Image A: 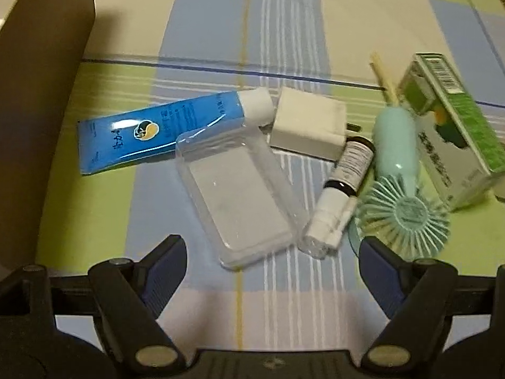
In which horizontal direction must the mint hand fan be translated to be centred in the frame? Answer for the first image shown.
left

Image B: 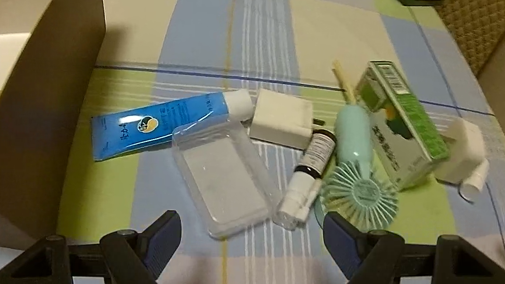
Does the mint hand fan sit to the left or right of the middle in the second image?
right

